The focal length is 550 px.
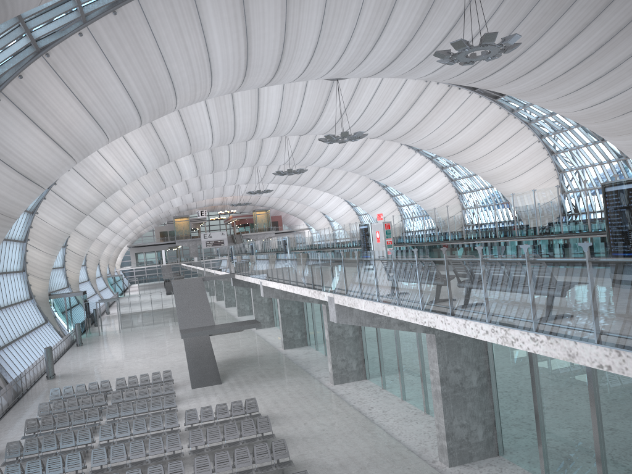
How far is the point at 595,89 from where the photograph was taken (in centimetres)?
3649

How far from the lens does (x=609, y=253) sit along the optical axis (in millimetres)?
5351

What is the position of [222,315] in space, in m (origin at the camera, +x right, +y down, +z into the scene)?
(-9.43, 7.88, 55.21)

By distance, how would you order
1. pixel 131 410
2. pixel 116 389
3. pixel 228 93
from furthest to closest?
pixel 228 93
pixel 116 389
pixel 131 410

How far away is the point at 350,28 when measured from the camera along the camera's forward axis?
2904 centimetres

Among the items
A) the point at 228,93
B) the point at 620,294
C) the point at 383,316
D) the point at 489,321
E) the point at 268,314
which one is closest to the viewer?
the point at 620,294

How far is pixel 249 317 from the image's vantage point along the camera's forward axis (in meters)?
51.8

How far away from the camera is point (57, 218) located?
42.8 m

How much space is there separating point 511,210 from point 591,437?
7063mm

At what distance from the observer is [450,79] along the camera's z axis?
3844cm

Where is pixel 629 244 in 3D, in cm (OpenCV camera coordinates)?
(293, 7, 512)

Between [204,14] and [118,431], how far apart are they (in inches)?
705

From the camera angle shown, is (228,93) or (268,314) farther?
(268,314)

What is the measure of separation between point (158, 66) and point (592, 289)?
24.6 meters

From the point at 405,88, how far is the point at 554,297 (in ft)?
141

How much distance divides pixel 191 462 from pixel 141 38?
704 inches

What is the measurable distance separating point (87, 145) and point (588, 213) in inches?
949

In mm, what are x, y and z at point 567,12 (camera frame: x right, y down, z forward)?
(14123, -12598, 30735)

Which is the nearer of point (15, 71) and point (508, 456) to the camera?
point (508, 456)

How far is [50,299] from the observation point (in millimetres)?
48125

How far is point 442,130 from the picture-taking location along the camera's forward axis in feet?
172

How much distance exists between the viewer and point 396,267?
10.2 meters
